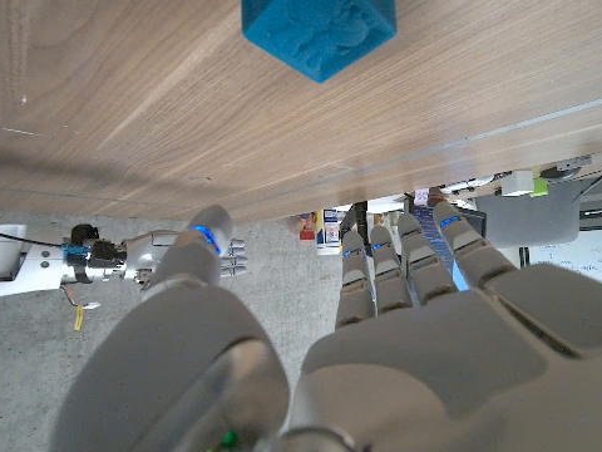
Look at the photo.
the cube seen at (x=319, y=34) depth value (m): 0.146
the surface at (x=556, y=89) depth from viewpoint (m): 0.278
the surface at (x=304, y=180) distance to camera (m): 0.579
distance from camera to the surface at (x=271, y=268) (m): 1.290
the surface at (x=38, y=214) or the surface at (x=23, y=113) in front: surface at (x=23, y=113)
